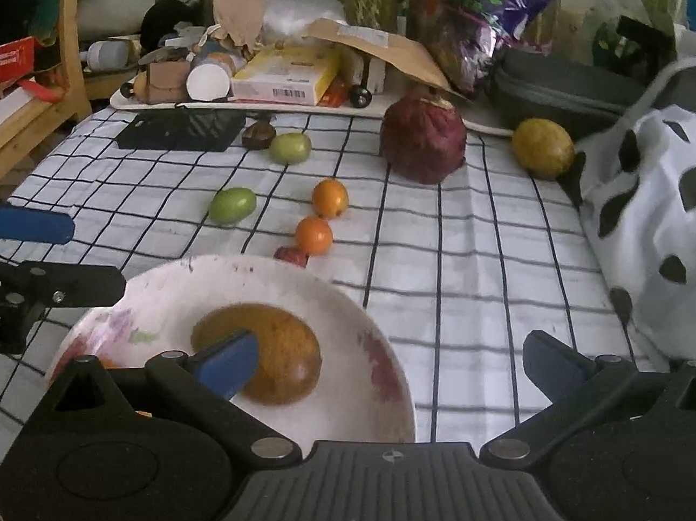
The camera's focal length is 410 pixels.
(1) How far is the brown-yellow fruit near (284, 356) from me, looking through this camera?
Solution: 179 mm.
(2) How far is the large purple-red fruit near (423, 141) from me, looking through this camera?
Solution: 315 mm.
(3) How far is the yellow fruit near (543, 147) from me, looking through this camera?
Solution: 350 mm.
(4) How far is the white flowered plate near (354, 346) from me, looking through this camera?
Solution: 208 mm.
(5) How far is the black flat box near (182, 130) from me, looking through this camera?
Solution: 379 mm.
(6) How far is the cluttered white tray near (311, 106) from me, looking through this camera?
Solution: 411 mm.
